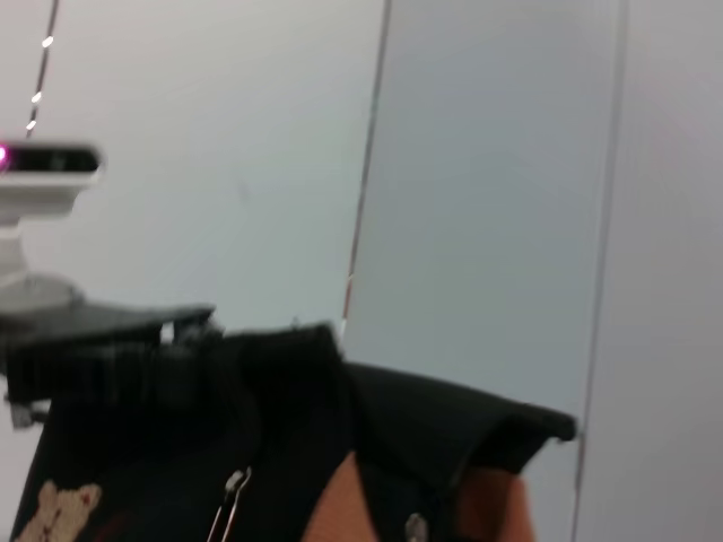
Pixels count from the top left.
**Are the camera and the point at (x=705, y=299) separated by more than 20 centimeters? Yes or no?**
yes

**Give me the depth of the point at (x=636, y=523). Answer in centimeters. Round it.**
52 centimeters

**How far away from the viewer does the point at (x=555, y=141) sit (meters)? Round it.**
0.64 meters

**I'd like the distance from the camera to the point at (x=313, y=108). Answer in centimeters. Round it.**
88 centimeters

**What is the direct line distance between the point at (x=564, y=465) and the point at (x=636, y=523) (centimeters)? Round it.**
7 centimeters

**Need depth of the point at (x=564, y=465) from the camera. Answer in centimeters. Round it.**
57 centimeters

